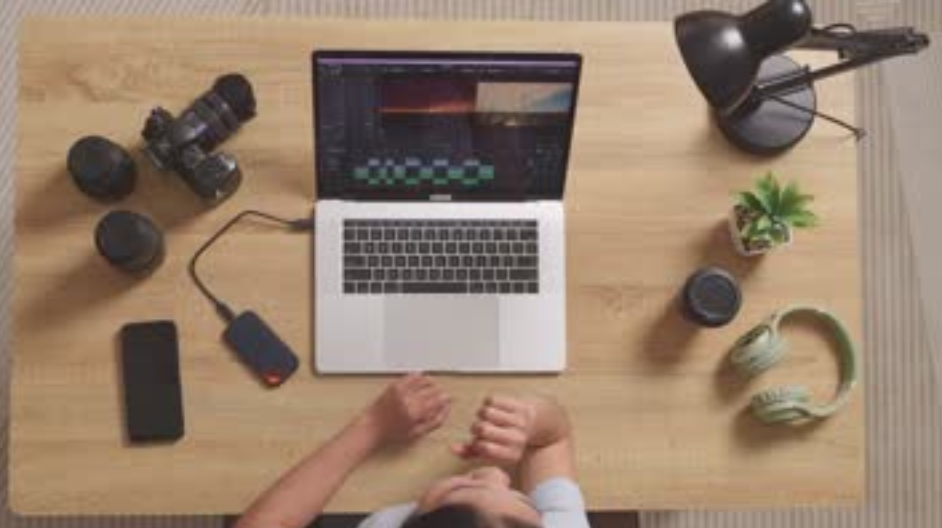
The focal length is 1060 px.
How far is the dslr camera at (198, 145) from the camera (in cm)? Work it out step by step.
Opposite edges: (218, 76), (218, 202)
Real size ≈ 15.9 cm
Apparent size = 202 − 76 = 126 px
Depth = focal length × real size ÷ apparent size = 1060 × 15.9 ÷ 126 = 133.8 cm
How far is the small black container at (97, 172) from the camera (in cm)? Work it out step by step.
Opposite edges: (66, 168), (137, 168)
Real size ≈ 8.8 cm
Apparent size = 137 − 66 = 71 px
Depth = focal length × real size ÷ apparent size = 1060 × 8.8 ÷ 71 = 131.4 cm
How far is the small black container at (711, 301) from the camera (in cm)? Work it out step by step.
Opposite edges: (680, 297), (742, 297)
Real size ≈ 7.9 cm
Apparent size = 742 − 680 = 62 px
Depth = focal length × real size ÷ apparent size = 1060 × 7.9 ÷ 62 = 135.1 cm
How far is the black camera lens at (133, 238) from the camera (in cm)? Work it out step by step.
Opposite edges: (94, 241), (164, 241)
Real size ≈ 8.6 cm
Apparent size = 164 − 94 = 70 px
Depth = focal length × real size ÷ apparent size = 1060 × 8.6 ÷ 70 = 130.2 cm
